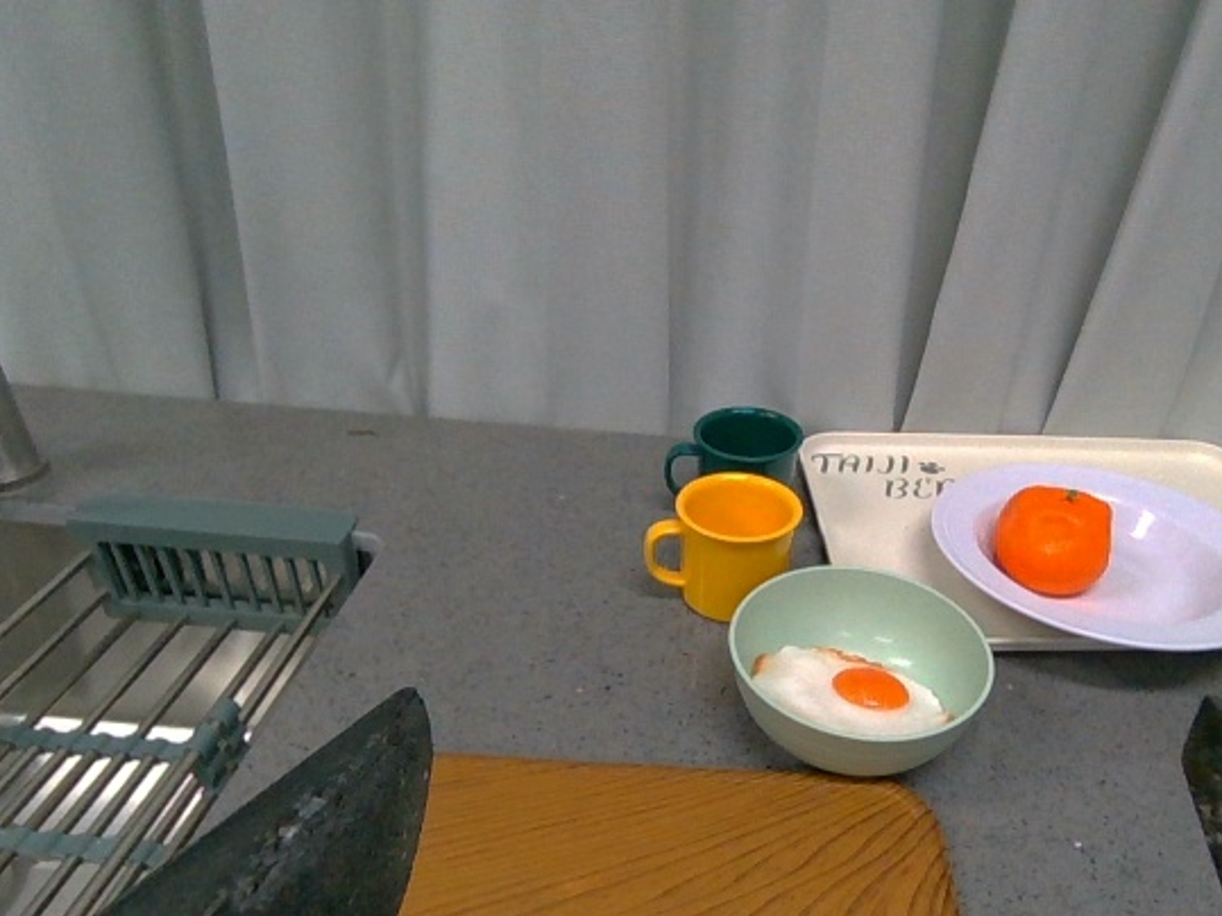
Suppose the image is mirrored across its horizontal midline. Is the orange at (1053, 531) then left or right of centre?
right

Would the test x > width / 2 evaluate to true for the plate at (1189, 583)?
yes

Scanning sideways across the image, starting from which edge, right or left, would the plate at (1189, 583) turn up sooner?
right

